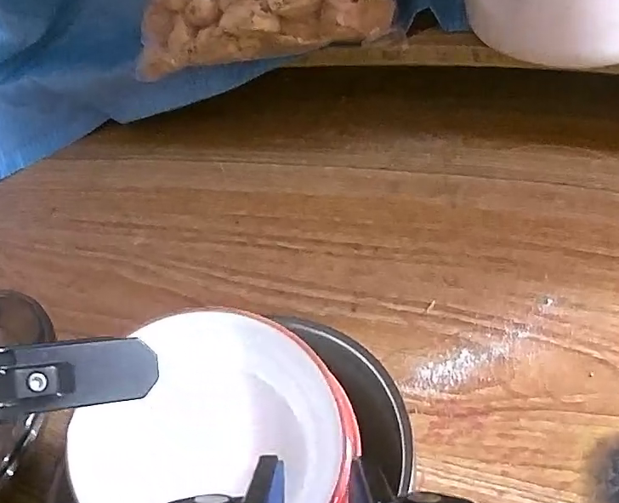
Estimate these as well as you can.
> What's the camera's distance to the spot at column 68, row 30? Reply in plain English.
The estimated depth of the spot at column 68, row 30 from the camera is 0.496 m.
> How far away does the spot at column 257, row 147 sit from the point where this was shot? Reply in plain English.
The camera is separated from the spot at column 257, row 147 by 0.430 m.
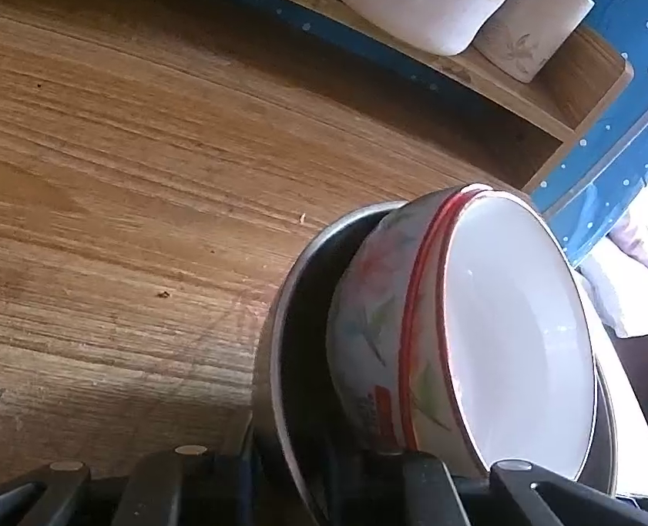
> What's the camera's distance to the spot at column 31, row 496? Reply in plain English.
The estimated depth of the spot at column 31, row 496 from the camera is 0.080 m.
> How far away does the spot at column 38, row 35 sit from the point where this was shot? Reply in plain English.
The camera is separated from the spot at column 38, row 35 by 0.259 m.
